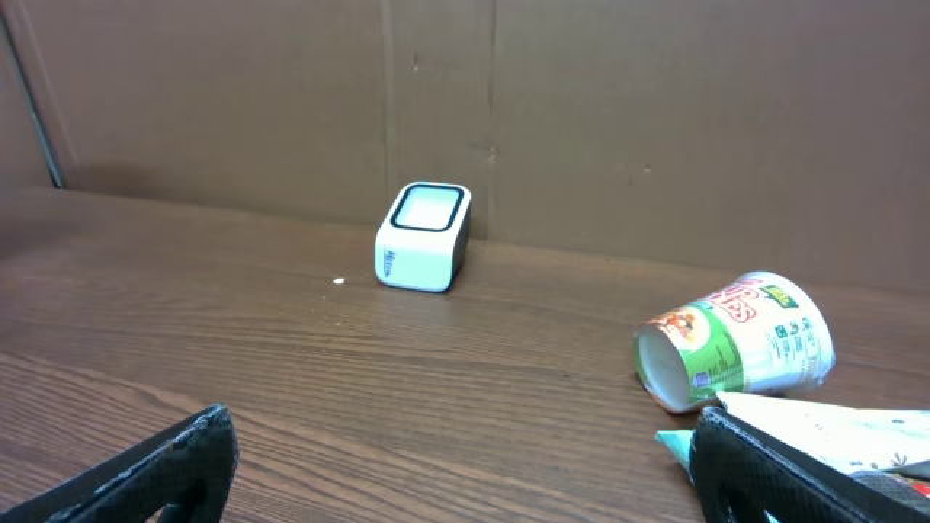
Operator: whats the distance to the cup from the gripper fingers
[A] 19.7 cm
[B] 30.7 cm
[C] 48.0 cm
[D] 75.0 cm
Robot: [B] 30.7 cm
